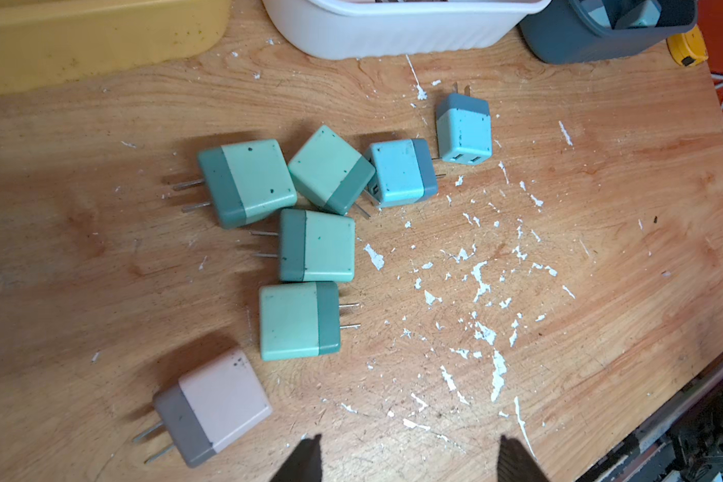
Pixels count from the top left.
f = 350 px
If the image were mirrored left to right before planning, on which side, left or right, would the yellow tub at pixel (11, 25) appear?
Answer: Right
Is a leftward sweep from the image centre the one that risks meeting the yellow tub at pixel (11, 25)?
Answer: Yes
